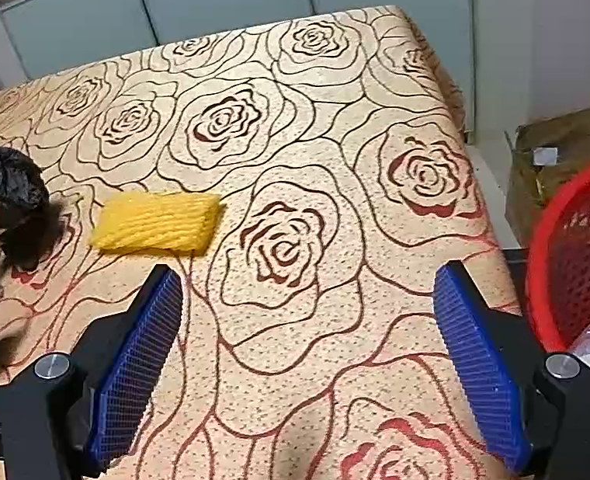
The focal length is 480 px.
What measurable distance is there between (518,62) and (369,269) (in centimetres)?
84.9

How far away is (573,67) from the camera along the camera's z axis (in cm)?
82.2

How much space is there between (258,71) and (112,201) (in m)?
0.195

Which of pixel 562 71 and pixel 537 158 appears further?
pixel 537 158

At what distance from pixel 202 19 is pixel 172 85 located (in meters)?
0.626

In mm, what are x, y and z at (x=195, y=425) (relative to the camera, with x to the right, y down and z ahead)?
(-44, 83, 198)

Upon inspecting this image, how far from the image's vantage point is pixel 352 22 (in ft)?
1.454

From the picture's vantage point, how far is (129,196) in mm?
294

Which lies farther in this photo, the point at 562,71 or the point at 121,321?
the point at 562,71

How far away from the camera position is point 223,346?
22.5cm

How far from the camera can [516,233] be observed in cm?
104.0

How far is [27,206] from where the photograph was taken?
28.3 centimetres

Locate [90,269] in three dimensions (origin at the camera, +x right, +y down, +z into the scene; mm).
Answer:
(-126, 22, 278)

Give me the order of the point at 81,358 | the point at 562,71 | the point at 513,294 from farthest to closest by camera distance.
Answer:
the point at 562,71 → the point at 513,294 → the point at 81,358

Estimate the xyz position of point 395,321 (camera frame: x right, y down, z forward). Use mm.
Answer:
(45, 38, 214)

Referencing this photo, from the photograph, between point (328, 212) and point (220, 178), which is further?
point (220, 178)

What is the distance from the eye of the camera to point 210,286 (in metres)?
0.251

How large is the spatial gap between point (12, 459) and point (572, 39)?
102.1cm

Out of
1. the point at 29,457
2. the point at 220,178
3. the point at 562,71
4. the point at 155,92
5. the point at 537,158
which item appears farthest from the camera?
the point at 537,158

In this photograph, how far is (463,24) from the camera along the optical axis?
1.014 metres

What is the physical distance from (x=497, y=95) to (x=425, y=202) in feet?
3.033

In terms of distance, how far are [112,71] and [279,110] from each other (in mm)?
252

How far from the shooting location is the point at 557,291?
27.8 centimetres
